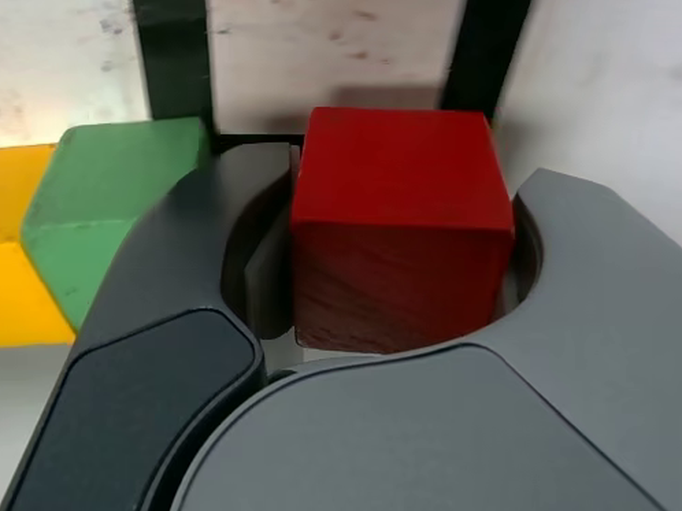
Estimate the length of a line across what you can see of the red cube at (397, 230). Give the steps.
Physical size ≈ 3.8 cm
Endpoints: (290, 228), (513, 234)
Apparent size = sqrt((513 - 290)^2 + (234 - 228)^2) = 223 px
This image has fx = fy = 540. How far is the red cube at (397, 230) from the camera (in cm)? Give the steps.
Distance from the camera = focal length * physical size / apparent size = 540 * 3.8 / 223 = 9.2 cm
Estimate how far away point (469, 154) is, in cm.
10.6
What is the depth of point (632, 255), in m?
0.077
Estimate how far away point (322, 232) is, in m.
0.096
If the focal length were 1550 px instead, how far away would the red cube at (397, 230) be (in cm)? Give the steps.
Distance from the camera = focal length * physical size / apparent size = 1550 * 3.8 / 223 = 26.4 cm
